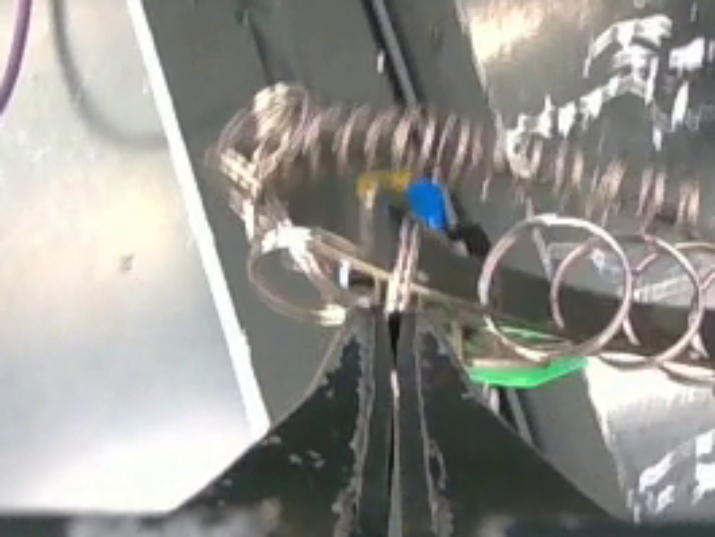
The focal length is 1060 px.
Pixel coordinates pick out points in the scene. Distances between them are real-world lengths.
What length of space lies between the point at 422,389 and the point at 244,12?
1.443ft

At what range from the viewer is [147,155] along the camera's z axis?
1.832ft

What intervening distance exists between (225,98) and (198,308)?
108 mm

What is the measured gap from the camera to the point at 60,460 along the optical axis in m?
0.604

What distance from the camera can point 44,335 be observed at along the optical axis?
60.3 cm

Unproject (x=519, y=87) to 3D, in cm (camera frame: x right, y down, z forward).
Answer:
(7.1, -8.0, 45.7)

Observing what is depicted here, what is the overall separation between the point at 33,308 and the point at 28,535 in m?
0.595

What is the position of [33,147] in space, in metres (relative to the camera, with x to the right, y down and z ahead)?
(-0.182, -0.069, 0.598)

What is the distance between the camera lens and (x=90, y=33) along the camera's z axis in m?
0.572

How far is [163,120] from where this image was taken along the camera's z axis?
21.70 inches

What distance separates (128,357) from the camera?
574 mm

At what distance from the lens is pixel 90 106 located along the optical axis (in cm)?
57.6

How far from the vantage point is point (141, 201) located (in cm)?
56.3

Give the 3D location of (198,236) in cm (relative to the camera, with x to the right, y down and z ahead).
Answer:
(-8.1, -1.7, 54.5)

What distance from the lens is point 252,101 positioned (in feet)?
1.695

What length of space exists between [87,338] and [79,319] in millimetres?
11

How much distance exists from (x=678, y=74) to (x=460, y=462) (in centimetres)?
36.7

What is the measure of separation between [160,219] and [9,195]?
0.111 meters
